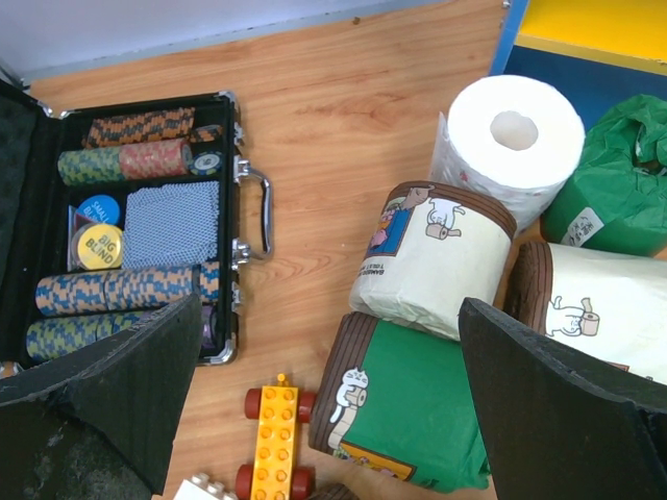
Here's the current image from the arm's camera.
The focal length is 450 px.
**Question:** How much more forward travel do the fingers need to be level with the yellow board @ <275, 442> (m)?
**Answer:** 0.034 m

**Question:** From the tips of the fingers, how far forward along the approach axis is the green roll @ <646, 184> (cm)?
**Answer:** 16.9 cm

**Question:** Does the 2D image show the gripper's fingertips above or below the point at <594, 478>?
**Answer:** above

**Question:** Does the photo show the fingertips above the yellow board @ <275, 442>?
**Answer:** yes

